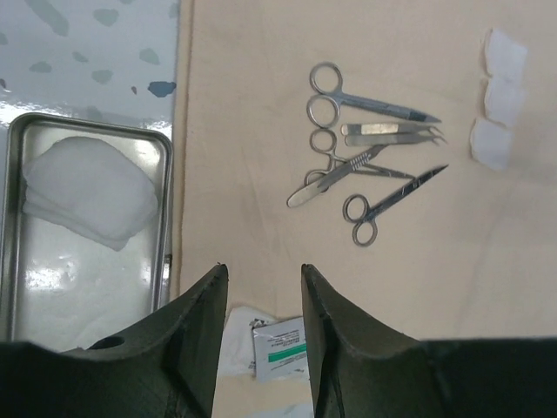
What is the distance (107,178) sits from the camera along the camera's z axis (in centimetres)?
22.3

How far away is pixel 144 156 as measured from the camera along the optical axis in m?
0.238

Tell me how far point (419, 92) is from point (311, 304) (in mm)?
304

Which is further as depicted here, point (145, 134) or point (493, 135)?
point (493, 135)

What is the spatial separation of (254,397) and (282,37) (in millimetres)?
303

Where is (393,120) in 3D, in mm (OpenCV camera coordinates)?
(106, -88, 326)

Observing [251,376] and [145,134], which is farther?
[251,376]

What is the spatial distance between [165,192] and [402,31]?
261mm

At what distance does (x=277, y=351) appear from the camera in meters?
0.287

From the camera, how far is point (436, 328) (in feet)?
1.281

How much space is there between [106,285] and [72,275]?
0.022m

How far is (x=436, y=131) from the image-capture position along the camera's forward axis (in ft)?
1.154

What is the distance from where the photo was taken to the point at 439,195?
36.5 cm

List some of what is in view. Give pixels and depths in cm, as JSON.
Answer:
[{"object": "cloth", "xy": [496, 104], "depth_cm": 38.6}]

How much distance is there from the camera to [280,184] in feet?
0.922

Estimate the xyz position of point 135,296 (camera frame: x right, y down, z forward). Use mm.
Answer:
(-109, 62, 246)

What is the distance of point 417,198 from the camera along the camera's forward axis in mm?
352

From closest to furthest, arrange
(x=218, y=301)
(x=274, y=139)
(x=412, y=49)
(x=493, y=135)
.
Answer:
(x=218, y=301), (x=274, y=139), (x=412, y=49), (x=493, y=135)
